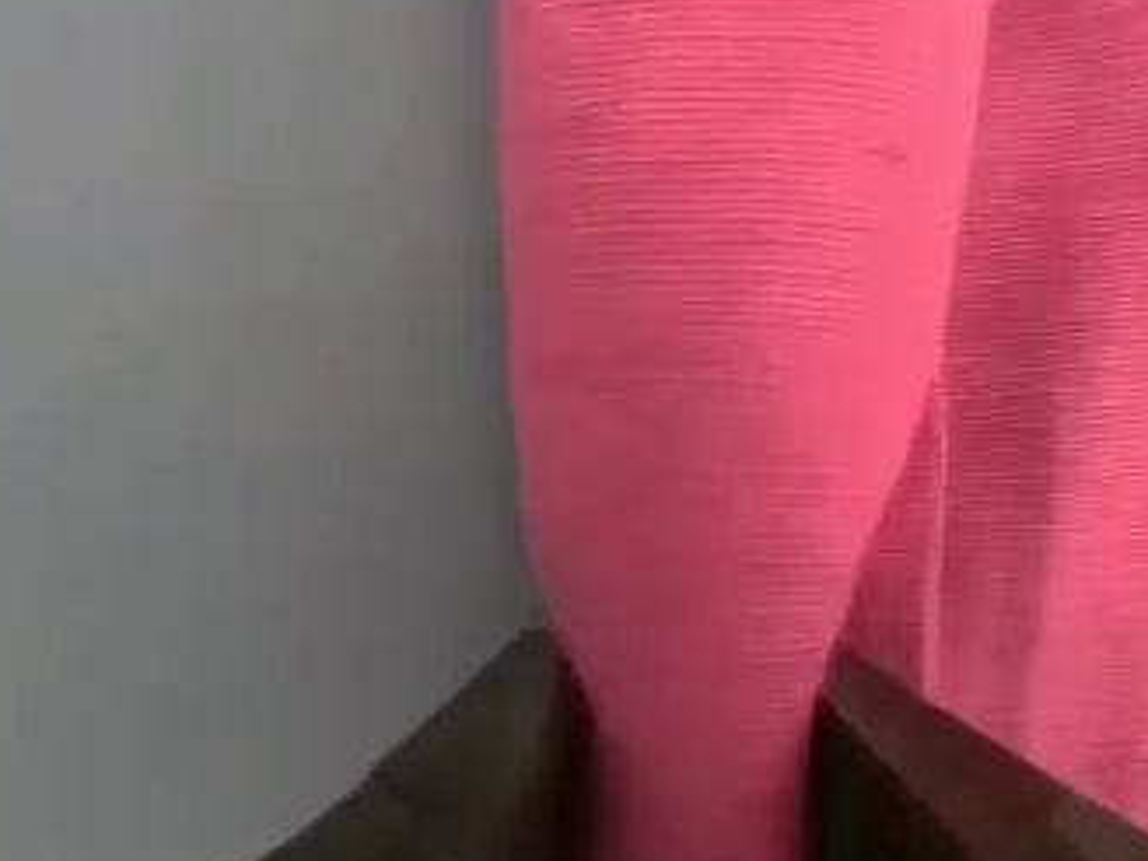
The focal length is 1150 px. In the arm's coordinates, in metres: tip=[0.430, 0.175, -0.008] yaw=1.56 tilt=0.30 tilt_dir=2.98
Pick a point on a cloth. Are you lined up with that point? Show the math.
Cloth: pixel (1072, 162)
Going straight down, the gripper lands at: (685, 671)
Gap right in the picture ≈ 0.036 m
Gap up in the picture ≈ 0.048 m
Picture right, in the arm's axes = (cos(yaw), sin(yaw)) = (cos(1.56), sin(1.56)) = (0.011, 1.000)
Picture up, in the arm's axes = (-sin(yaw), cos(yaw)) = (-1.000, 0.011)
Move = gap right · picture right + gap up · picture up = 0.036 · (0.011, 1.000) + 0.048 · (-1.000, 0.011) = (-0.048, 0.037) m
New position = tip + move = (0.430, 0.175) + (-0.048, 0.037) = (0.382, 0.212) m
Length of the move = √((-0.048)² + 0.037²) = 0.061 m
Lined up (within 0.02 m)? 0.061 ≥ 0.02, so no
